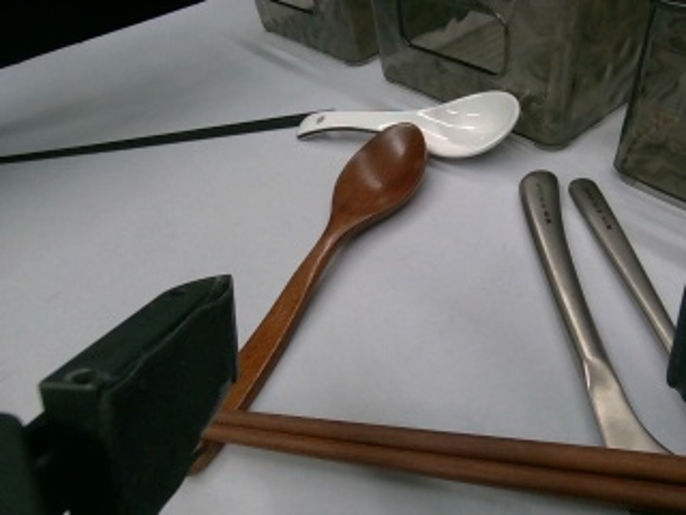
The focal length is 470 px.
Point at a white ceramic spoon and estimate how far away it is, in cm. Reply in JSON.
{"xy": [466, 123], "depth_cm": 24.1}
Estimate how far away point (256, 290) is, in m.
0.201
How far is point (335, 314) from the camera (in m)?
0.186
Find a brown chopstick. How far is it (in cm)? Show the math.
Position in the image: (624, 477)
Edges: (491, 483), (496, 439)
Apparent span = √((496 - 491)² + (483 - 439)²) = 44 px
Real span ≈ 1.2 cm
Distance = focal length · real span / apparent span = 470 · 1.2 / 44 = 12.8 cm
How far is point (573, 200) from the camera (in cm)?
20.9
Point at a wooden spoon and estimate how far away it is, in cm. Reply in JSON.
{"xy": [378, 181], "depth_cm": 21.7}
